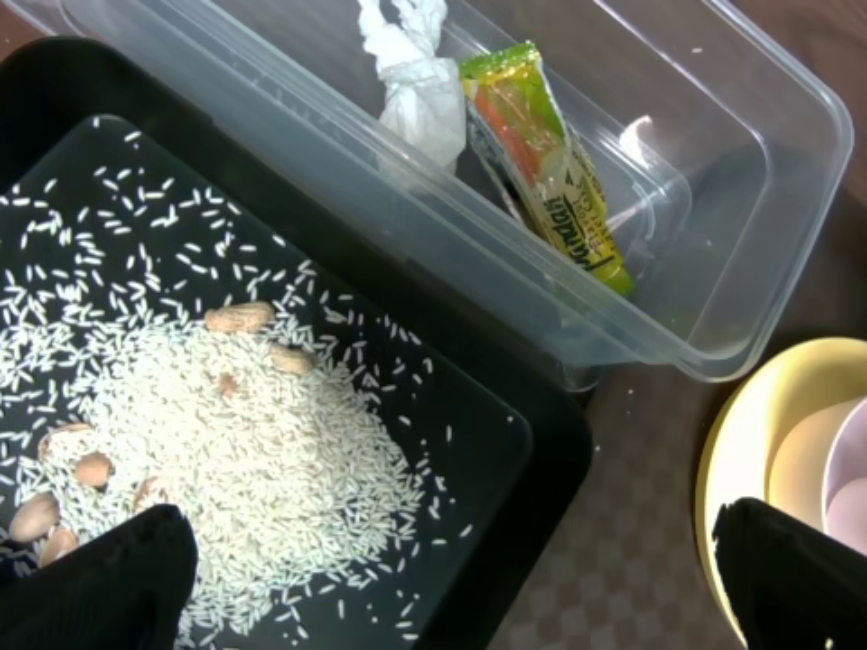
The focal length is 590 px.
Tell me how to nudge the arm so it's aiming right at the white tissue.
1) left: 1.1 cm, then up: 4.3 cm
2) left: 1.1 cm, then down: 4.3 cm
1
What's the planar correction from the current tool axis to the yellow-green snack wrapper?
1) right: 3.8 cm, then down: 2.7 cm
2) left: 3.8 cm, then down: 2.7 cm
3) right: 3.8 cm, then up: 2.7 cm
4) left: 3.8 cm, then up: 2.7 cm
3
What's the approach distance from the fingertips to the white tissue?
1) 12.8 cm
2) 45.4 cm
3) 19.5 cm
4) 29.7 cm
3
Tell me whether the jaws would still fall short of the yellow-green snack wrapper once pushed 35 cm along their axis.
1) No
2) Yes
1
